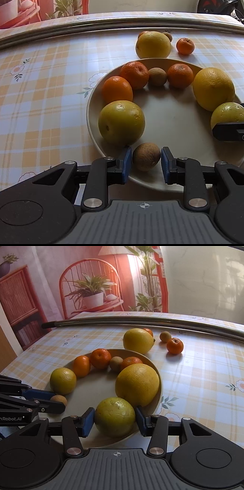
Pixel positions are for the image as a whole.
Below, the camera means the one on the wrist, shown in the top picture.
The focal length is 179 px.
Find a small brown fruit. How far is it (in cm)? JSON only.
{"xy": [146, 157], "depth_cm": 14.0}
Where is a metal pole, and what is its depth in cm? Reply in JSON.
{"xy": [101, 27], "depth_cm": 36.6}
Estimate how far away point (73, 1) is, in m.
0.90
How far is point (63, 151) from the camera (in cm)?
17.9
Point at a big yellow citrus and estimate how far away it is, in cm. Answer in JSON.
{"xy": [153, 45], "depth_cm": 26.7}
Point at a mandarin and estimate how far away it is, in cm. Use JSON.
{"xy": [185, 46], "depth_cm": 31.8}
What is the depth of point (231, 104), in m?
0.18
